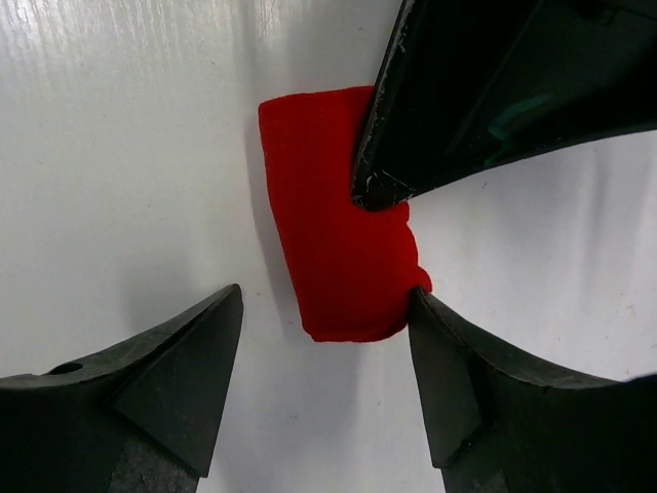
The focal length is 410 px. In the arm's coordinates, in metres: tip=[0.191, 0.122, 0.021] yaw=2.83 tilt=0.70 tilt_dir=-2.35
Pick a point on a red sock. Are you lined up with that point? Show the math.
Red sock: at (350, 256)
Spot straight below the gripper: (322, 294)
Gap right in the image: about 0.006 m
Gap up in the image: about 0.018 m
Image right, in the arm's axes = (cos(yaw), sin(yaw)) = (cos(2.83), sin(2.83)) = (-0.952, 0.307)
Image up, in the arm's axes = (-sin(yaw), cos(yaw)) = (-0.307, -0.952)
Move = gap right * image right + gap up * image up = 0.006 * (-0.952, 0.307) + 0.018 * (-0.307, -0.952) = (-0.011, -0.015) m
New position = tip + move = (0.191, 0.122) + (-0.011, -0.015) = (0.180, 0.107) m
Length of the move = sqrt((-0.011)^2 + (-0.015)^2) = 0.019 m
Lined up (within 0.02 m)? 0.019 < 0.02, so yes
